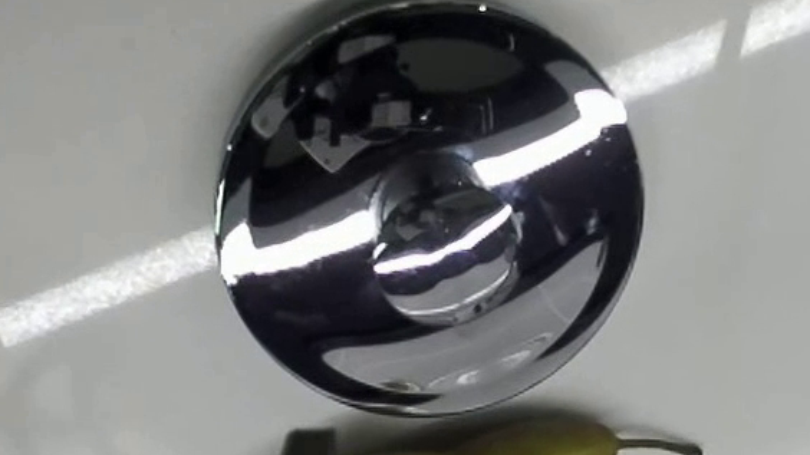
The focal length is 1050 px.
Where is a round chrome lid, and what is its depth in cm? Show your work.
Pixel: (428, 201)
Opposite edges: (217, 207), (641, 207)
Size in pixels = 641 - 217 = 424 px
Actual size ~ 12.5 cm
Distance = focal length * actual size / size in pixels = 1050 * 12.5 / 424 = 31.0 cm
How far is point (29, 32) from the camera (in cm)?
28.8
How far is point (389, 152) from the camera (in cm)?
29.9
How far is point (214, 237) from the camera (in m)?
0.320
